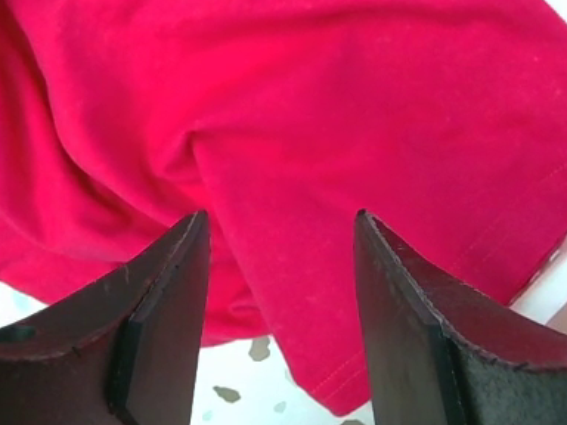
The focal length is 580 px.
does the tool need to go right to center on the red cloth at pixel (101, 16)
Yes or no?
No.
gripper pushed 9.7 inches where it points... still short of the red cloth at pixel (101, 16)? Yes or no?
No.
